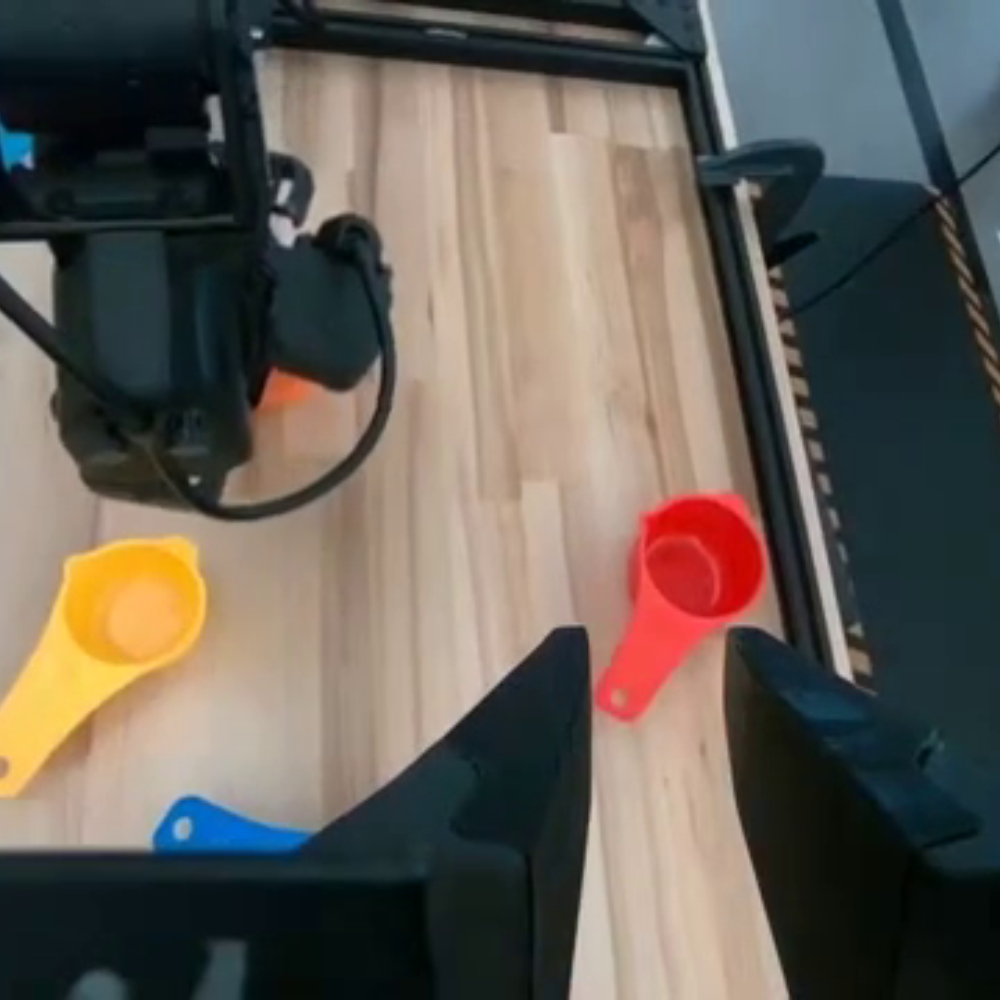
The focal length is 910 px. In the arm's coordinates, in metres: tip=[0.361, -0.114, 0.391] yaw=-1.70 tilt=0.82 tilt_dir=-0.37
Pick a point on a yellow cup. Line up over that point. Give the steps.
Yellow cup: pixel (129, 609)
Where the gripper would land: (409, 853)
Error right in the image ≈ -0.153 m
Error up in the image ≈ 0.112 m
Image right, in the arm's axes = (cos(yaw), sin(yaw)) = (cos(-1.70), sin(-1.70)) = (-0.129, -0.992)
Image up, in the arm's axes = (-sin(yaw), cos(yaw)) = (0.992, -0.129)
Move = error right · image right + error up · image up = -0.153 · (-0.129, -0.992) + 0.112 · (0.992, -0.129) = (0.131, 0.137) m
New position = tip + move = (0.361, -0.114) + (0.131, 0.137) = (0.492, 0.023) m
Distance to move = √(0.131² + 0.137²) = 0.190 m
Already lined up (within 0.02 m)? 0.190 ≥ 0.02, so no
